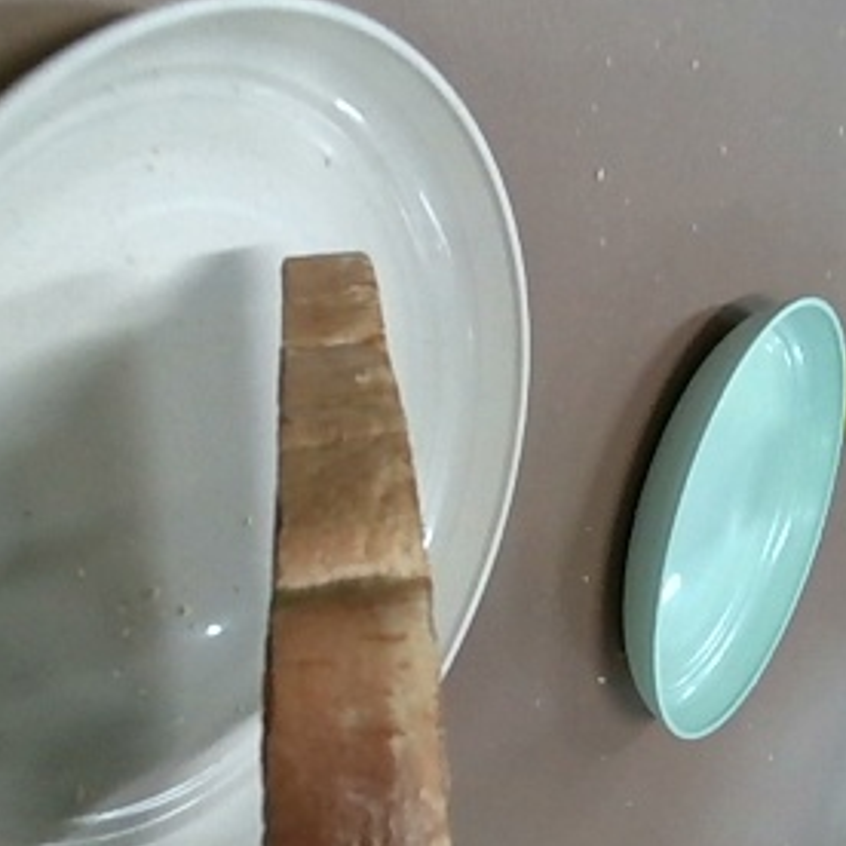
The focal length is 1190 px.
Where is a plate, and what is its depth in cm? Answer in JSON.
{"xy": [35, 501], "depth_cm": 21.8}
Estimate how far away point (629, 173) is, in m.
0.395
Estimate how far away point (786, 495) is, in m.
0.580
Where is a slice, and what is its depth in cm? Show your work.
Position in the image: (360, 746)
Edges: (263, 696), (438, 693)
Size in the image = √((438 − 263)² + (696 − 693)²) = 175 px
Physical size ≈ 1.7 cm
Distance from the camera = focal length × physical size / size in the image = 1190 × 1.7 / 175 = 11.6 cm
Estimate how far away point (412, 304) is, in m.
0.296
